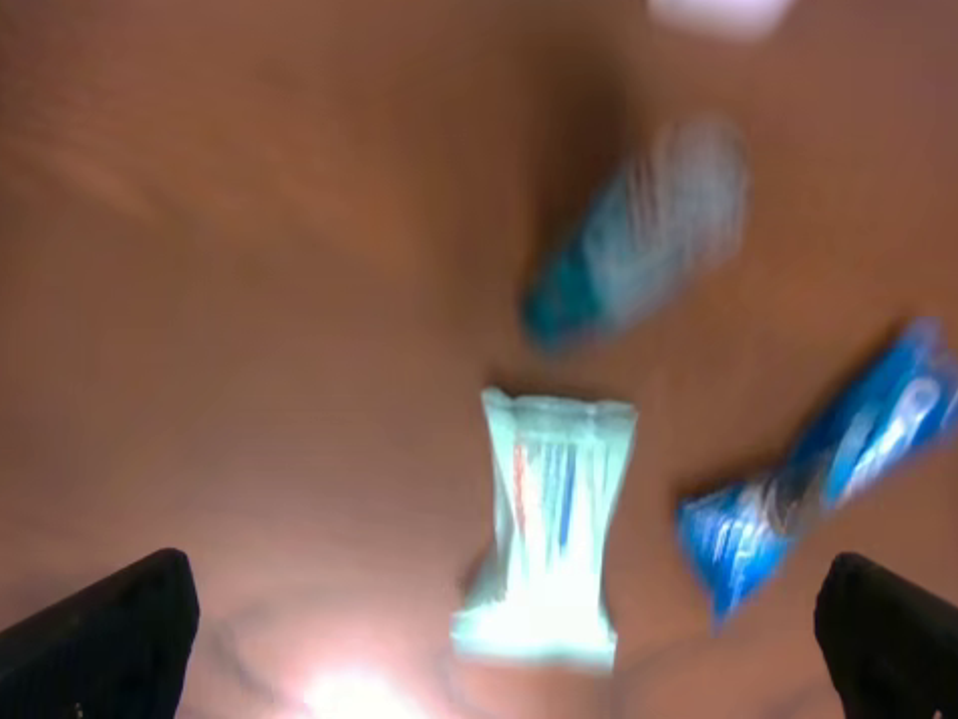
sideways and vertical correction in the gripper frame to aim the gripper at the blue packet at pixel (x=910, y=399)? Right: 0.234 m, down: 0.114 m.
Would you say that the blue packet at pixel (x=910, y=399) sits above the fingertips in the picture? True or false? True.
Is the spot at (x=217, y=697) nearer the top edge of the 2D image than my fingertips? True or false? False.
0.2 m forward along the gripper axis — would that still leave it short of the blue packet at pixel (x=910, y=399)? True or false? True.
